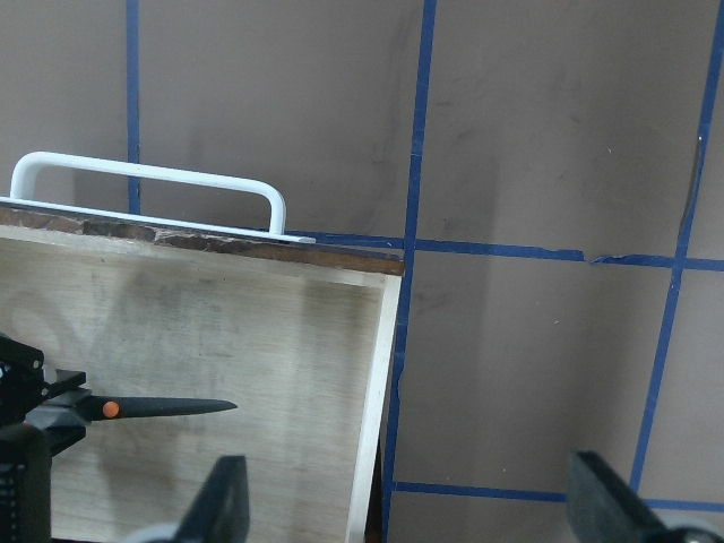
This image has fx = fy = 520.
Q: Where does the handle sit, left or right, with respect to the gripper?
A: left
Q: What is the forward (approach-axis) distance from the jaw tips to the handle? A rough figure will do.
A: 0.16 meters
